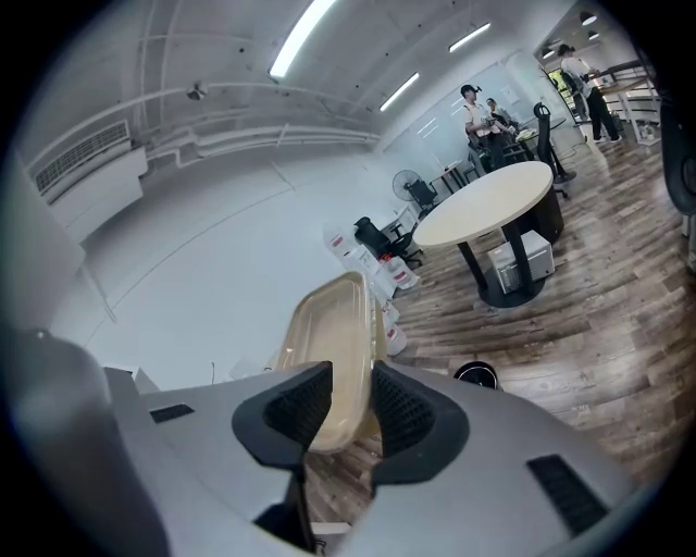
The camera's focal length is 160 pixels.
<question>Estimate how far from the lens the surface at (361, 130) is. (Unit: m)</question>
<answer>4.01 m.</answer>
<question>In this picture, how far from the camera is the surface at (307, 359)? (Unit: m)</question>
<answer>0.16 m.</answer>
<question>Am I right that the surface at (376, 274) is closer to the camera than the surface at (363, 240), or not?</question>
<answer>Yes.</answer>
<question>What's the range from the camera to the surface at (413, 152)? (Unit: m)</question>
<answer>4.23 m.</answer>
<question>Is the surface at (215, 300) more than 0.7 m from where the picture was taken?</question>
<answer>Yes.</answer>
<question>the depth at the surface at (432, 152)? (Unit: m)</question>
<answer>3.94 m.</answer>
